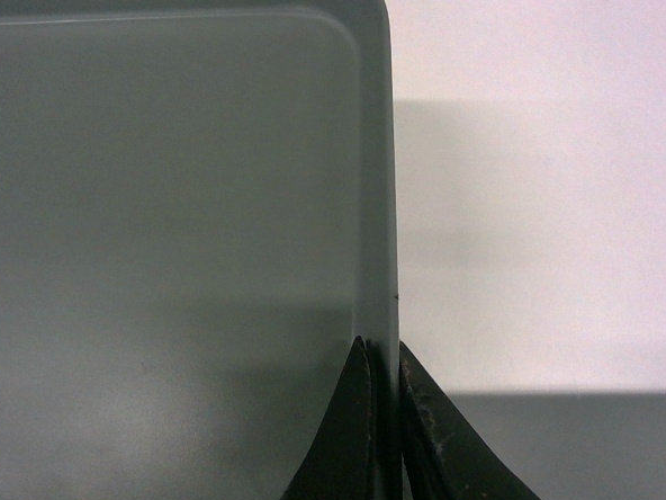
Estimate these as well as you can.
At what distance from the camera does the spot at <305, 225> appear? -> 4.8 in
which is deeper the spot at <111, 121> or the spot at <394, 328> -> the spot at <111, 121>
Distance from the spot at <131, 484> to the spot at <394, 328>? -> 2.6 in
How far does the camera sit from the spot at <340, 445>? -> 2.7 in
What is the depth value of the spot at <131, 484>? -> 3.9 in
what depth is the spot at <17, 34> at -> 6.2 in
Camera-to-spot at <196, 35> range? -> 5.9 in
